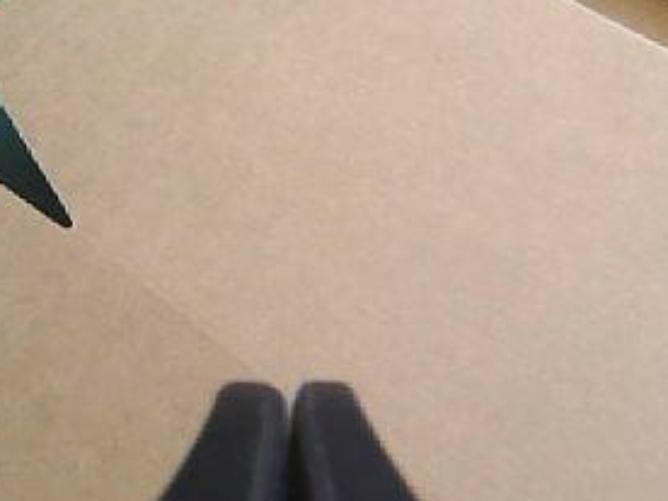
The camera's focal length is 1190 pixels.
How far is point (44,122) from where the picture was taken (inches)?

Maybe 15.9 in.

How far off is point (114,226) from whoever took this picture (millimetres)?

Point (114,226) sits about 375 mm away.

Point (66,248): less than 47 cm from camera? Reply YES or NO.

YES

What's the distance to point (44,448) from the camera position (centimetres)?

34.9 cm or so.

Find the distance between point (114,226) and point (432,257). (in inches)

It's about 3.9 in.

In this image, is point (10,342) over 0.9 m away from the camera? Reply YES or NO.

NO

